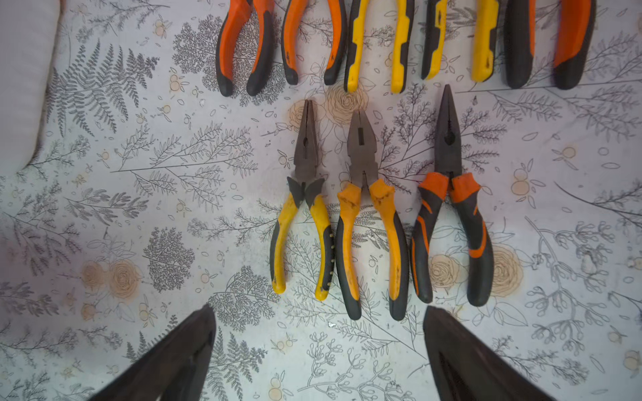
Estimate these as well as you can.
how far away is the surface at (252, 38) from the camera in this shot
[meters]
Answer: around 0.217 m
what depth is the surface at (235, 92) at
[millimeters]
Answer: around 221 mm
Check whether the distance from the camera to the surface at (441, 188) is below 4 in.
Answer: no
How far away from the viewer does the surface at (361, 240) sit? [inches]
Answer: around 8.0 in
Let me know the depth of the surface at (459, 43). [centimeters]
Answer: around 19.0 cm
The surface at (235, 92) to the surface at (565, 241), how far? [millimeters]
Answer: around 306 mm
